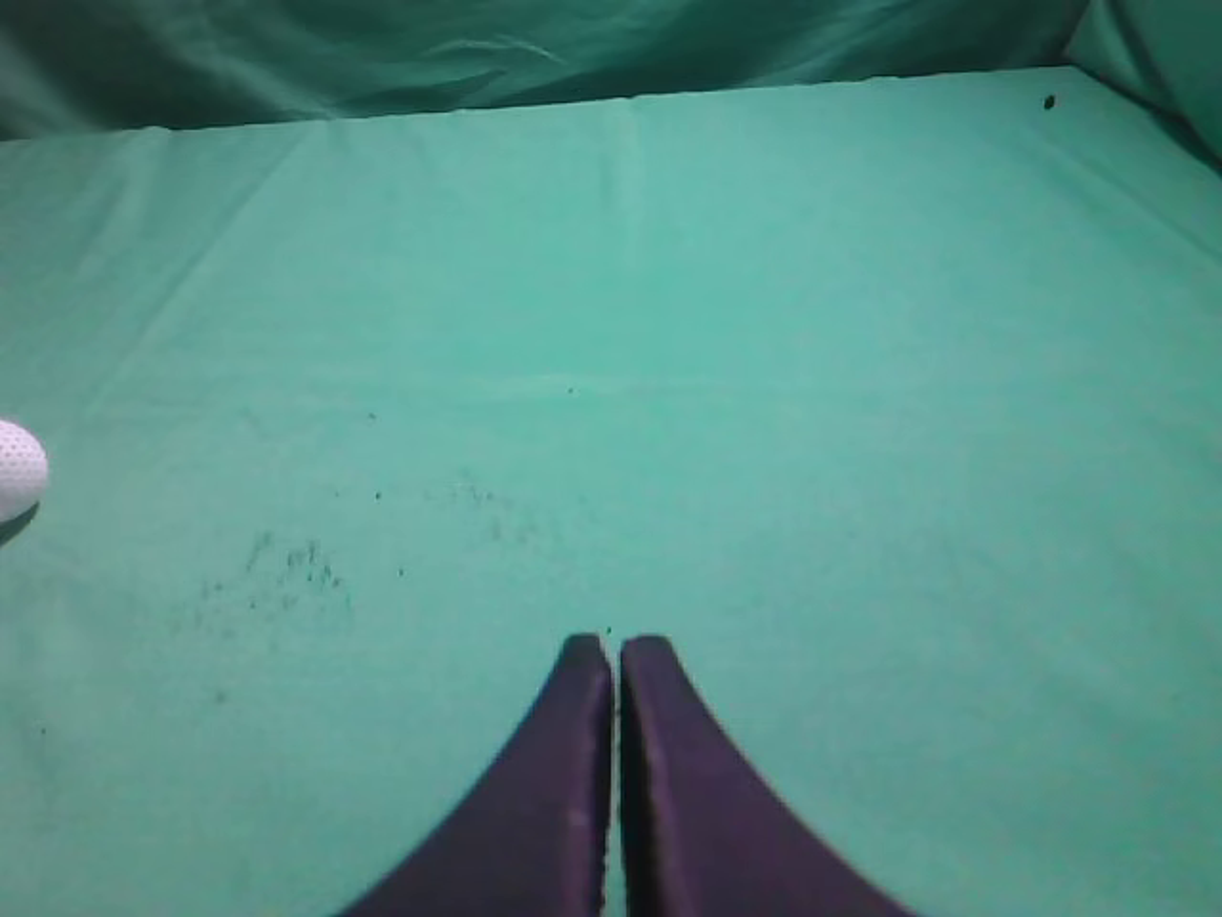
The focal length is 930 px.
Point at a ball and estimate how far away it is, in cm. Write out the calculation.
Pixel: (23, 457)
Opposite edges: (24, 430), (24, 512)
Span in pixels = 512 - 430 = 82 px
Physical span: about 3.1 cm
Distance = focal length * physical span / span in pixels = 930 * 3.1 / 82 = 35.2 cm
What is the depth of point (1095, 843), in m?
0.229
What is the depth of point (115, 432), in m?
0.406
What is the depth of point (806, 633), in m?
0.286
